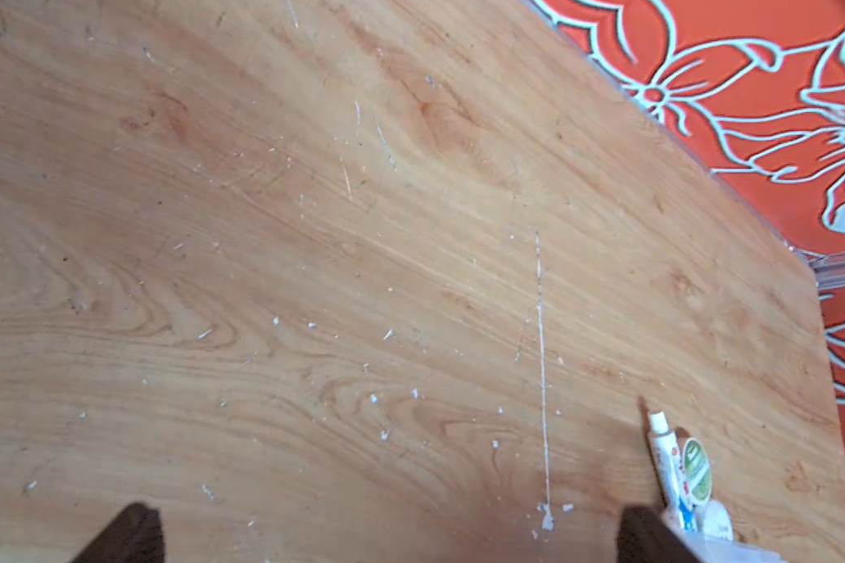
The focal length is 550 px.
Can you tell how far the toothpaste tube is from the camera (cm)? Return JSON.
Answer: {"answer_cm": 39.9}
